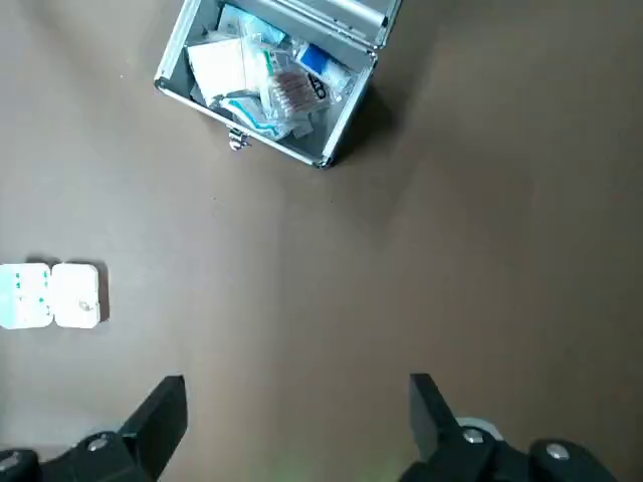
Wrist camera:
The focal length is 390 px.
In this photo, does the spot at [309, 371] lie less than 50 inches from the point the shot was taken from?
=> Yes
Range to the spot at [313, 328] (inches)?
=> 26.0 inches
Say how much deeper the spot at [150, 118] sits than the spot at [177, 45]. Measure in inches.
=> 5.1 inches
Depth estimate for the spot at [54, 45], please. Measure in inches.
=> 24.1 inches
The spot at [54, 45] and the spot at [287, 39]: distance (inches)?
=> 14.9 inches
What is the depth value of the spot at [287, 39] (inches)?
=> 22.2 inches
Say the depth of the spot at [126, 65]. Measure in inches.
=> 24.1 inches
